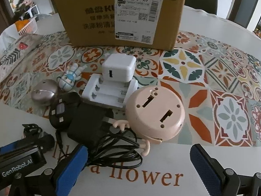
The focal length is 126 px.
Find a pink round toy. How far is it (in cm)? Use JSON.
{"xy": [155, 115], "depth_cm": 13.2}
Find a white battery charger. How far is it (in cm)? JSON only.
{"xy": [108, 93], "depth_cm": 18.0}
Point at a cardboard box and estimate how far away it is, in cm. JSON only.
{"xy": [120, 12], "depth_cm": 15.8}
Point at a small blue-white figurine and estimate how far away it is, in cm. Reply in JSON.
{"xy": [69, 79], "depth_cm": 17.7}
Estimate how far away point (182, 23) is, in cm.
30.0
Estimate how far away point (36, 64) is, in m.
0.236
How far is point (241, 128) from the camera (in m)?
0.158
